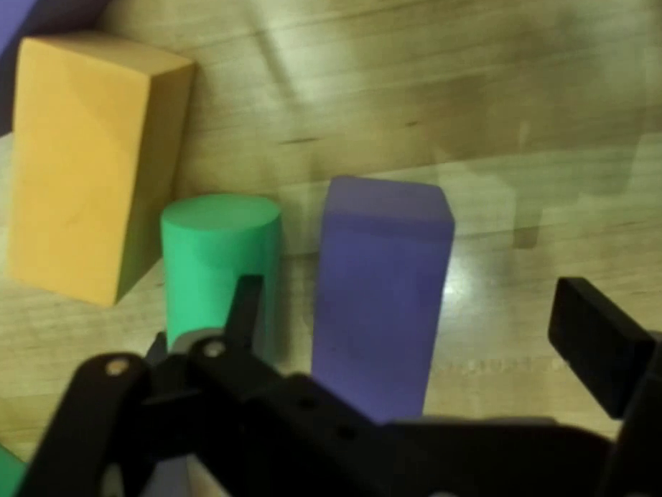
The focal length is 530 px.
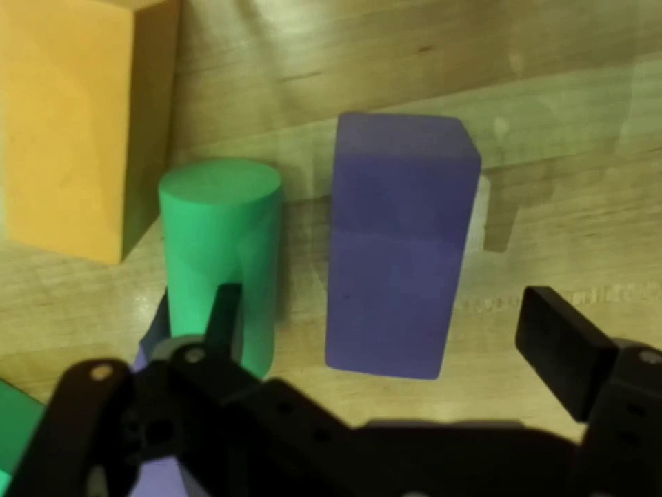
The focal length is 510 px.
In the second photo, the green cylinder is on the left.
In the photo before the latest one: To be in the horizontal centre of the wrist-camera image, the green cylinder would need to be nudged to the right.
